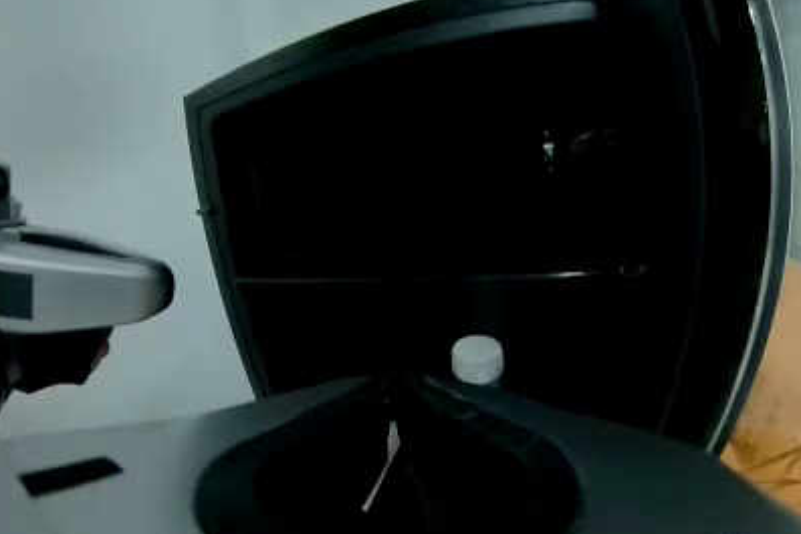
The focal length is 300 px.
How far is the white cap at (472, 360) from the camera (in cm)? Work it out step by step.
Physical size ≈ 4.1 cm
Endpoints: (450, 360), (503, 360)
Size in pixels = 503 - 450 = 53 px
Depth = focal length × physical size / size in pixels = 300 × 4.1 / 53 = 23.2 cm
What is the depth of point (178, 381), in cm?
49.6
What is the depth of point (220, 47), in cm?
55.8
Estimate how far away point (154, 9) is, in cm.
44.9
